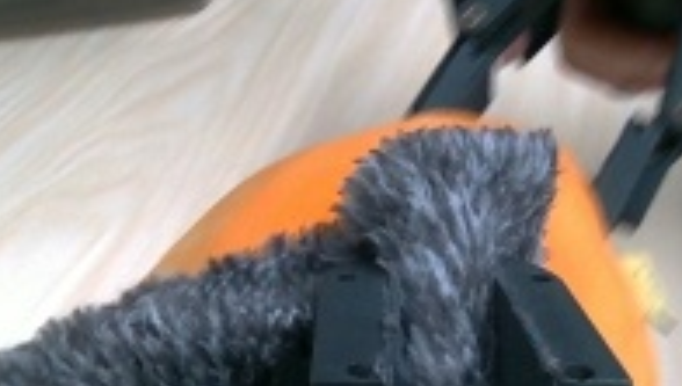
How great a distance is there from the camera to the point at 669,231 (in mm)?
341

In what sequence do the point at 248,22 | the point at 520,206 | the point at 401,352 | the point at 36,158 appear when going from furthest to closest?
1. the point at 248,22
2. the point at 36,158
3. the point at 520,206
4. the point at 401,352

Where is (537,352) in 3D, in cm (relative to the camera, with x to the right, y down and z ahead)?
(2.1, 1.7, 7.8)

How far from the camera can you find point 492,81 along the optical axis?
20.2cm

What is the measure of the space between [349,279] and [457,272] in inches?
0.55

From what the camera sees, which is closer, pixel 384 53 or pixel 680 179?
pixel 680 179

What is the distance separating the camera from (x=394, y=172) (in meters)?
0.109

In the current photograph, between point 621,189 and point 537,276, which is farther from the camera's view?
point 621,189

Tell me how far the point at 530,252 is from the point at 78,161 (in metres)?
0.225

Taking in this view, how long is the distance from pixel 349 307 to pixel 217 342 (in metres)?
0.018

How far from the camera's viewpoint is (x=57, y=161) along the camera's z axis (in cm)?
29.1

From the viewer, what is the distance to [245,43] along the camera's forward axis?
0.385 m

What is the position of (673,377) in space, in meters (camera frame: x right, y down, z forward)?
(0.124, 0.068, 0.271)

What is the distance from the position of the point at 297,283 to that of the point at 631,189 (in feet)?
0.339

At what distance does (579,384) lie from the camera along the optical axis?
0.236 ft

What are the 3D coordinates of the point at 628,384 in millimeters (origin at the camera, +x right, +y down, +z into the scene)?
(29, 19, 72)

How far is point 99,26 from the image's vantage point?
0.367 meters

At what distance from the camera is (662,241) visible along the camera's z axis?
33.4 centimetres

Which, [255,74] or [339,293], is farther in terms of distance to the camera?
[255,74]

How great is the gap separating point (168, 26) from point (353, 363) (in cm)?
33.0

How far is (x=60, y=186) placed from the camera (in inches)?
11.09

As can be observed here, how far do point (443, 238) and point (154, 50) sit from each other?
29.0cm

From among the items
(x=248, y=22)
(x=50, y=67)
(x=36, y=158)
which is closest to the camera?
(x=36, y=158)
